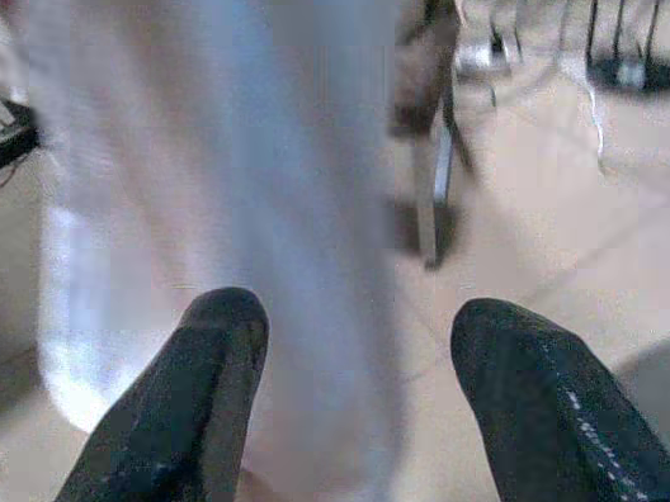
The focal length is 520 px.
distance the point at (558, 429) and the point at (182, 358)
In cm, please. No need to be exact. 5 cm
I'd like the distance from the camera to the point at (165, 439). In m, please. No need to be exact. 0.06 m
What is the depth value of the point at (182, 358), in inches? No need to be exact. 3 in
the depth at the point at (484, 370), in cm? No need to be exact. 9 cm
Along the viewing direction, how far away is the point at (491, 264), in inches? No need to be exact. 37 in
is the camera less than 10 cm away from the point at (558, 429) Yes
